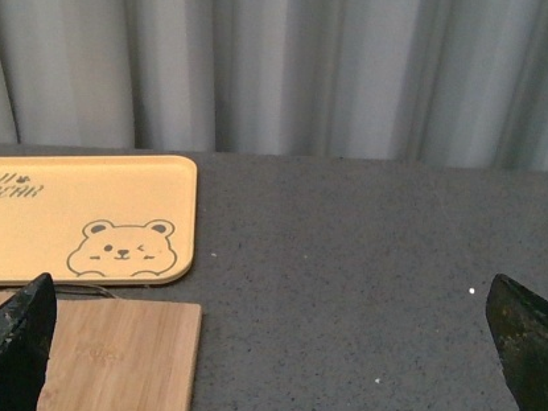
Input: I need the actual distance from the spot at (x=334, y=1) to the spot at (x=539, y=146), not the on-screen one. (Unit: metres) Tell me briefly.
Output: About 0.332m, straight-line.
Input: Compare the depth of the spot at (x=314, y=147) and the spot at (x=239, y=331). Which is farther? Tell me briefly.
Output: I'd go with the spot at (x=314, y=147).
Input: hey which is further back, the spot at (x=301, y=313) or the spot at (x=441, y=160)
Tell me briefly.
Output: My answer is the spot at (x=441, y=160).
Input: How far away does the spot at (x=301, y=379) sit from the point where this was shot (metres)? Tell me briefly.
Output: It's roughly 0.414m from the lens.
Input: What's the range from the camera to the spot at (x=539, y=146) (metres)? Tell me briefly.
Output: The spot at (x=539, y=146) sits about 0.724m away.
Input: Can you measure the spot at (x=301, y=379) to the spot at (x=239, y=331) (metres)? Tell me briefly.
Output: 0.066m or so.
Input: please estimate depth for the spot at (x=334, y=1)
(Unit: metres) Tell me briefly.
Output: It's about 0.640m away.
